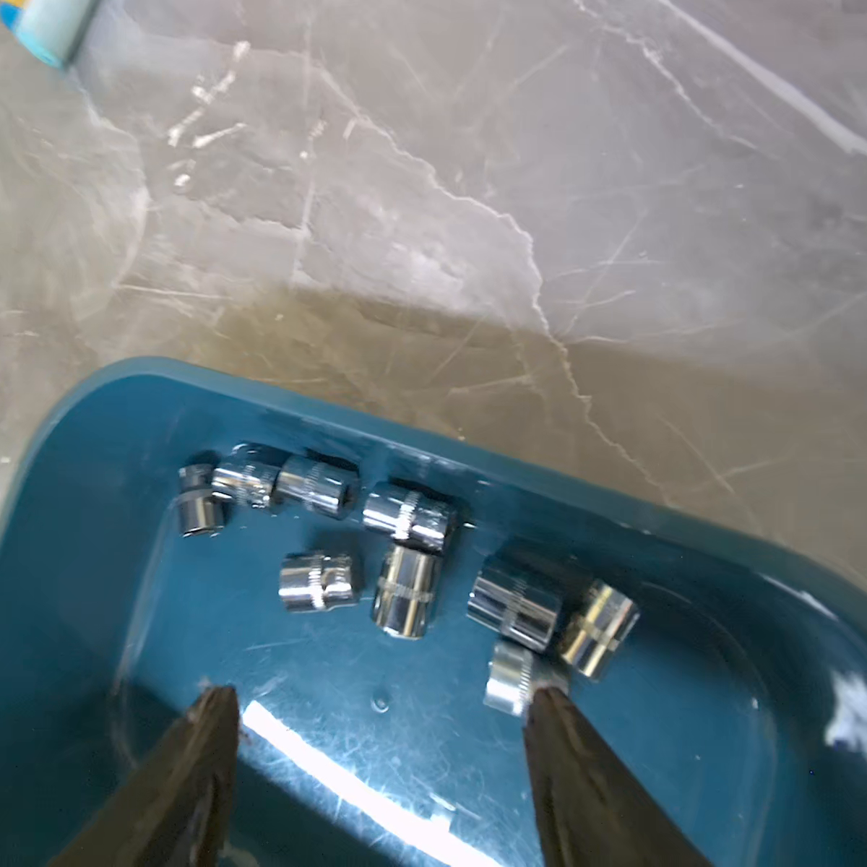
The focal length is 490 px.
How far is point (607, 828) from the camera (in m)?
0.064
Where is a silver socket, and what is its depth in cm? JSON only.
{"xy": [597, 630], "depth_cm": 13.8}
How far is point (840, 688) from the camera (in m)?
0.102
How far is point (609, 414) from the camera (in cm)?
16.6
